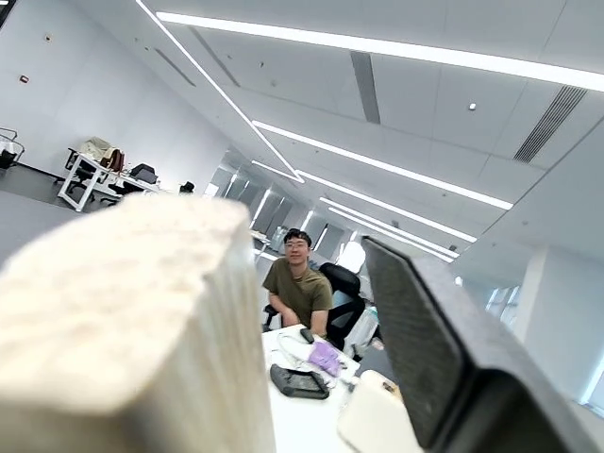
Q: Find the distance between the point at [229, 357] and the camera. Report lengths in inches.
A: It's roughly 2.3in from the lens.
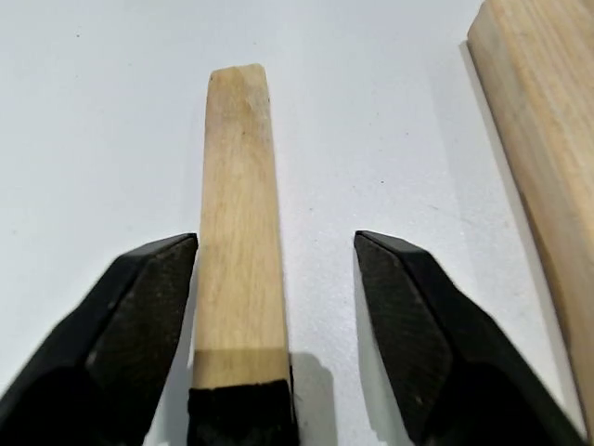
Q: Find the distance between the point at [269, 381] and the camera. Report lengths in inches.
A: It's roughly 2.9in from the lens.
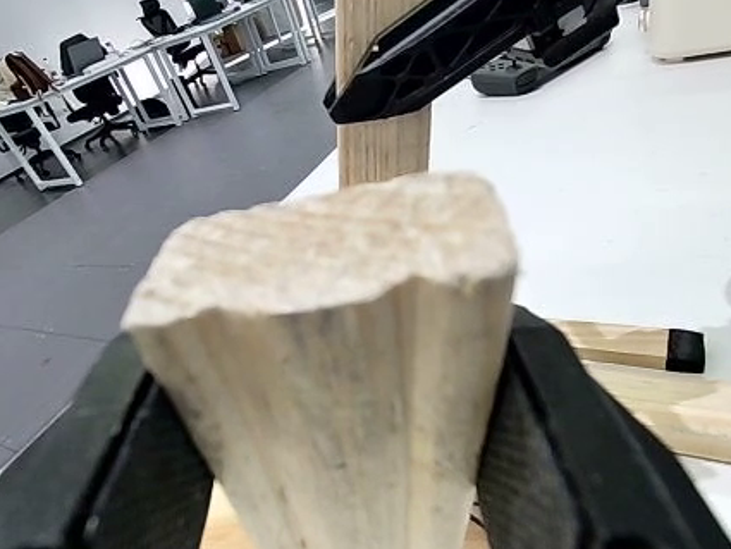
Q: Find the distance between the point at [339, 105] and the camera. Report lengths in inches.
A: It's roughly 8.1in from the lens.
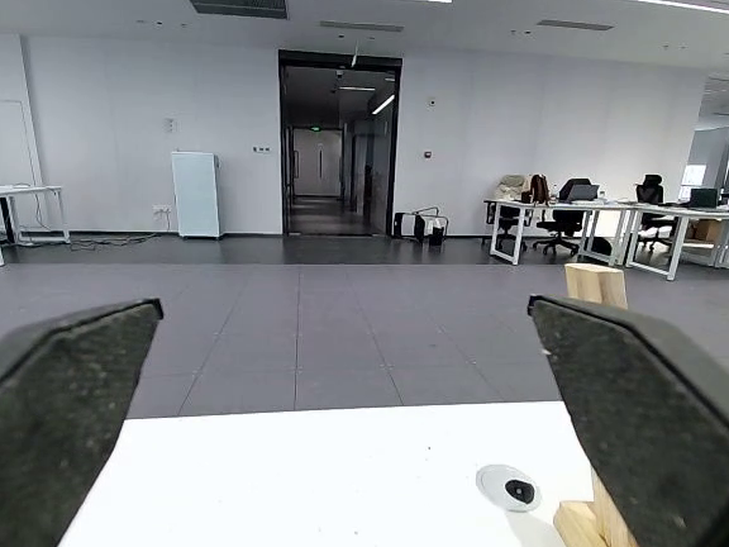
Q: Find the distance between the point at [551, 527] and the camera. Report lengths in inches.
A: It's roughly 12.7in from the lens.
